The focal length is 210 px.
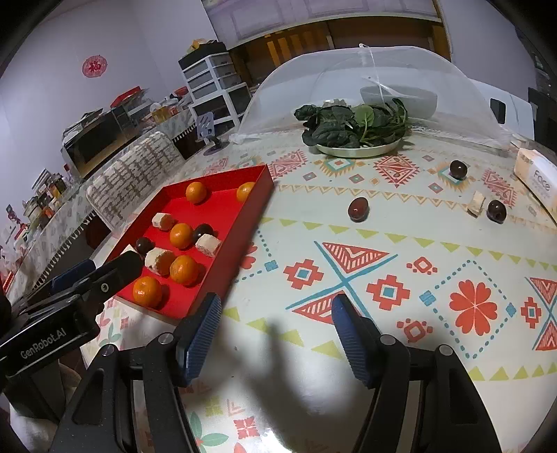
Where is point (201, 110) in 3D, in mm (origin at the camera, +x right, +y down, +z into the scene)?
(-580, -1013, 1372)

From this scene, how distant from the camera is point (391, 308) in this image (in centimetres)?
14.6

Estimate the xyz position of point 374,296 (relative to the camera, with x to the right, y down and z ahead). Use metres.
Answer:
(0.081, 0.046, 0.158)

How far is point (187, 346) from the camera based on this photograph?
7.2 cm

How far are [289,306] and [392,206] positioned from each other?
16.3 centimetres

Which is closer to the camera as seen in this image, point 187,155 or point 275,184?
point 275,184

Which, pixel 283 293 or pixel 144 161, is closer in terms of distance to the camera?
pixel 283 293

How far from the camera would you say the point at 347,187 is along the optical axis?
0.266m

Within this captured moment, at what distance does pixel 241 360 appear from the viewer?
153 mm

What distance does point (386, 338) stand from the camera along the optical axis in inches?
2.89

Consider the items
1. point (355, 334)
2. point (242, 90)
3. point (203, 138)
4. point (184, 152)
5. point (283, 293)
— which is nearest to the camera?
point (355, 334)

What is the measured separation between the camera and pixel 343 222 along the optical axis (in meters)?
0.225

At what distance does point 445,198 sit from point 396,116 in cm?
18.7

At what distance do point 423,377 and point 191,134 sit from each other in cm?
182.6

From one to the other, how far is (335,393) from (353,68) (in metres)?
0.622

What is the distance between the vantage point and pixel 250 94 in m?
1.389

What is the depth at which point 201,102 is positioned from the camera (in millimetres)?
1299

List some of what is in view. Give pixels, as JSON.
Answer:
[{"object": "mesh cover", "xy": [365, 83]}]
